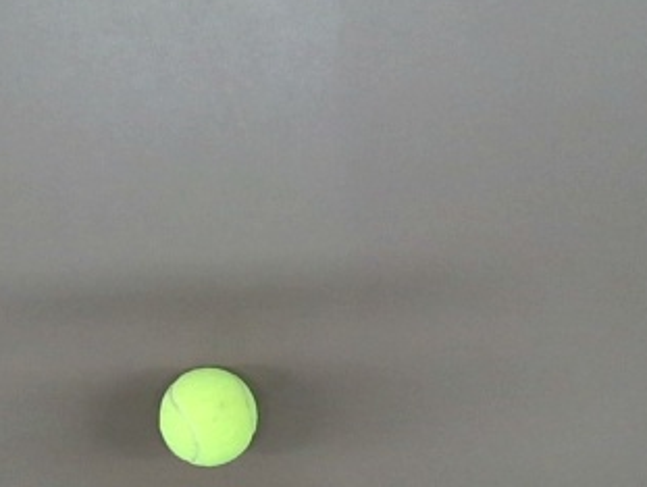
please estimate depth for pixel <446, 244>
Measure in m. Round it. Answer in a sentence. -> The camera is separated from pixel <446, 244> by 0.55 meters.
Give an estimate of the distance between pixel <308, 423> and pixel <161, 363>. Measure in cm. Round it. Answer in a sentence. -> The segment joining pixel <308, 423> and pixel <161, 363> has a length of 11 centimeters.
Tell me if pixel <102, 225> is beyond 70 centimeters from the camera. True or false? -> False
